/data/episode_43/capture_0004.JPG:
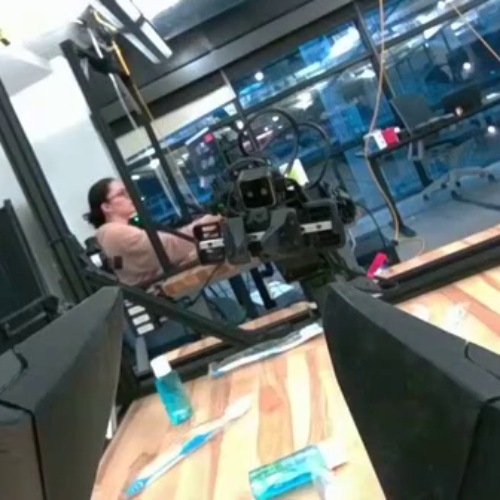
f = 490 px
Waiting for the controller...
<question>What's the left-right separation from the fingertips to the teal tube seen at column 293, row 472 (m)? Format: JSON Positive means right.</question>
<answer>{"right_m": 0.087}</answer>
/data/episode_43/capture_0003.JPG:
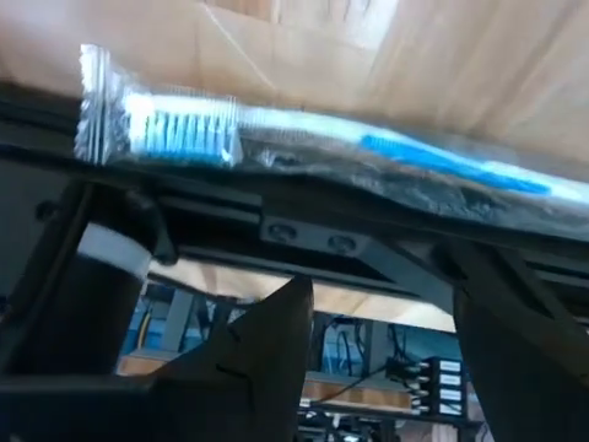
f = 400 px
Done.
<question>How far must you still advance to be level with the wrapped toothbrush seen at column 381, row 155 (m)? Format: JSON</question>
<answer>{"estimate_m": 0.019}</answer>
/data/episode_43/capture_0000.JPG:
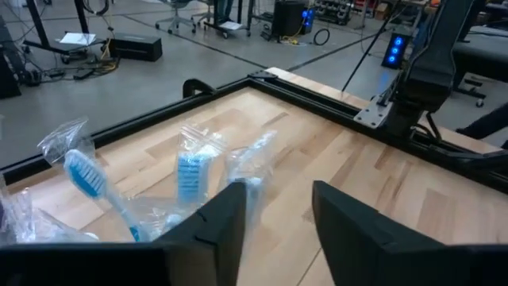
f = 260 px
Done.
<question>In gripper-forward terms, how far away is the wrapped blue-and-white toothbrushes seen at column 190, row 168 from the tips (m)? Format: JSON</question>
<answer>{"estimate_m": 0.061}</answer>
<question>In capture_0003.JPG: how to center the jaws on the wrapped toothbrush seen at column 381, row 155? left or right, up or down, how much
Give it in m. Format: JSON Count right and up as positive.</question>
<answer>{"right_m": 0.000, "up_m": 0.035}</answer>
